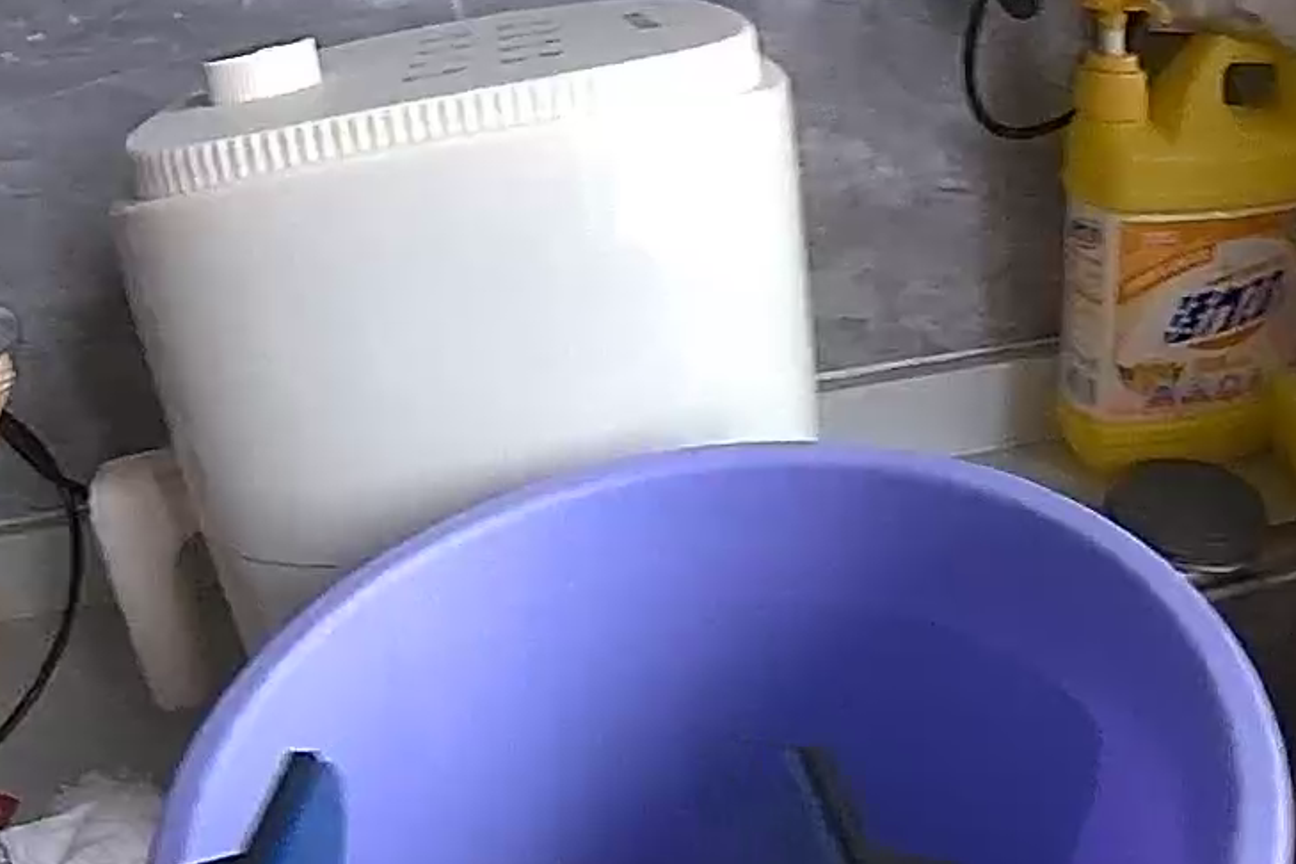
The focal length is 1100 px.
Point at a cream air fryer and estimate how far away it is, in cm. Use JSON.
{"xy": [440, 265], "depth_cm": 25.9}
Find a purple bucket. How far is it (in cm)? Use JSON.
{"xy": [548, 692], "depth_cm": 26.6}
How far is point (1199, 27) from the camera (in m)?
0.40
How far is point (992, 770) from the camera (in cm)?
24.1
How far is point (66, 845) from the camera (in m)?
0.37
